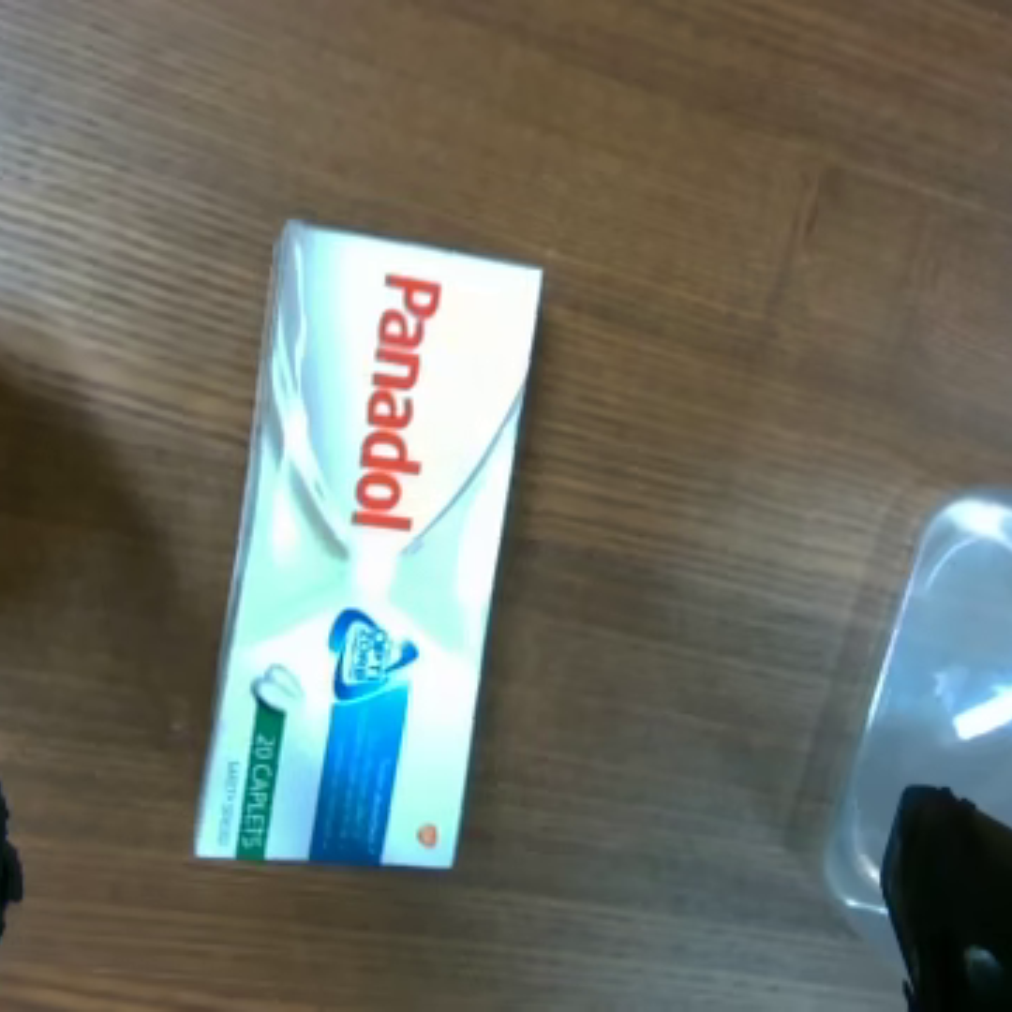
width of the white Panadol box in scene	4.8 cm
the white Panadol box distance from viewpoint	17.0 cm
the white Panadol box length	11.8 cm
